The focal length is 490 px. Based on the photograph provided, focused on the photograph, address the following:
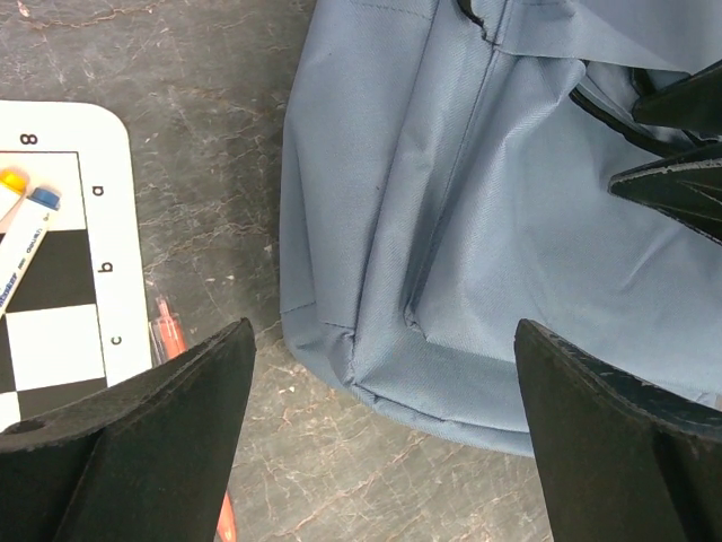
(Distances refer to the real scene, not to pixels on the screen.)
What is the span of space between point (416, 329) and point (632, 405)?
146 mm

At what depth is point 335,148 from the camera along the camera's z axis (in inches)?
8.46

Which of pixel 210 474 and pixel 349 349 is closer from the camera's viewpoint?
pixel 210 474

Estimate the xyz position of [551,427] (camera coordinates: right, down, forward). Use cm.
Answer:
(4.6, 3.7, 11.4)

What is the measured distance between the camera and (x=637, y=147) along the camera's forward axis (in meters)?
0.288

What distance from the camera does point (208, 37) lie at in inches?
10.37

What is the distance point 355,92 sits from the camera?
0.216m

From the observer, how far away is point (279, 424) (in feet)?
0.951

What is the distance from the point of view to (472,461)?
348 mm

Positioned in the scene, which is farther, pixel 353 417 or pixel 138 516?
pixel 353 417

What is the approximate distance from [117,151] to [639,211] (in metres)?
0.285

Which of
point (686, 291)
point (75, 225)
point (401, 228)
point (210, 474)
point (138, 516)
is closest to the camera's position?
point (138, 516)

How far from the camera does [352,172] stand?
21.5 cm

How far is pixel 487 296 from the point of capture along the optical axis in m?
0.222

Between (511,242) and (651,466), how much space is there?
0.167m

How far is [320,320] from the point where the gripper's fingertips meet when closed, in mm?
76

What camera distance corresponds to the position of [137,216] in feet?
0.836

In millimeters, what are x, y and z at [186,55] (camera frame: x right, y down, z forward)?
(-91, -112, 260)

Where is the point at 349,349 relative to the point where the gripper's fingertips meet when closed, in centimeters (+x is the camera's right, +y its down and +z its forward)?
(-1.2, 1.5, 6.7)

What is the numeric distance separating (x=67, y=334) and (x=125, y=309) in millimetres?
28

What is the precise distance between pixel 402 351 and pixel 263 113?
0.506ft

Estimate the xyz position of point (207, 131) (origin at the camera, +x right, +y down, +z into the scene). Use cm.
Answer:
(-8.2, -7.4, 26.6)

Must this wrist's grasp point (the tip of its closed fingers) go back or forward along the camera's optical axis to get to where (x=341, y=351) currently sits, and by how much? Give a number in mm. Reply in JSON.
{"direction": "forward", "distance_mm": 68}

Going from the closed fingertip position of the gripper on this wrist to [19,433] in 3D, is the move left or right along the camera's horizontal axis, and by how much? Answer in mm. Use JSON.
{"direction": "left", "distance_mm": 59}

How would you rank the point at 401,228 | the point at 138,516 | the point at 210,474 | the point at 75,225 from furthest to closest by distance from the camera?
the point at 75,225
the point at 401,228
the point at 210,474
the point at 138,516

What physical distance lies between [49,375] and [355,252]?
0.162 meters

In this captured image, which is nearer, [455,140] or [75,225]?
[455,140]
